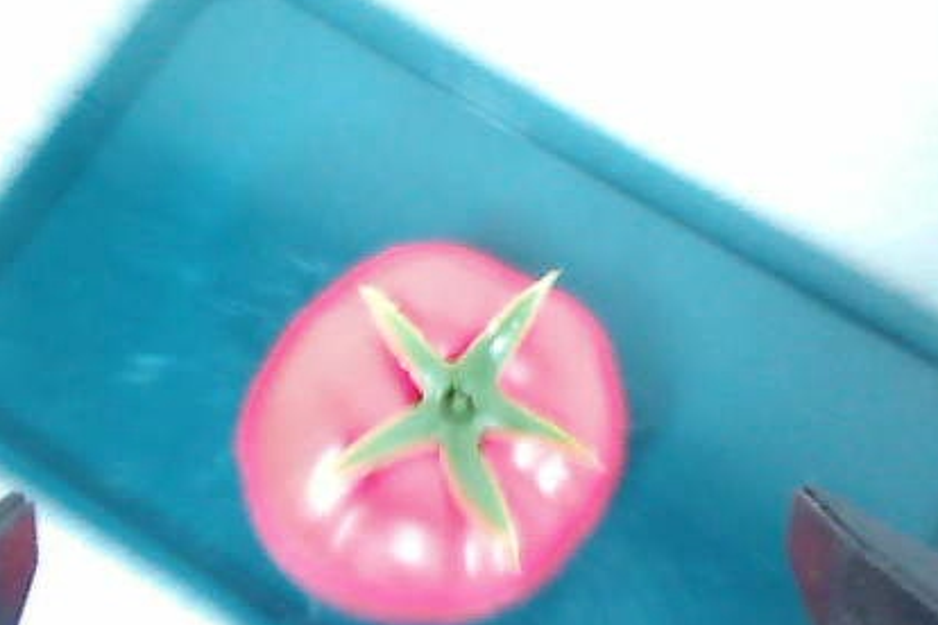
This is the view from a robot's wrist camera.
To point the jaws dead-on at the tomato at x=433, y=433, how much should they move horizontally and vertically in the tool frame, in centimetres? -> right 0.3 centimetres; down 2.5 centimetres
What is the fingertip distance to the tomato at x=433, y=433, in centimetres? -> 6.9 centimetres
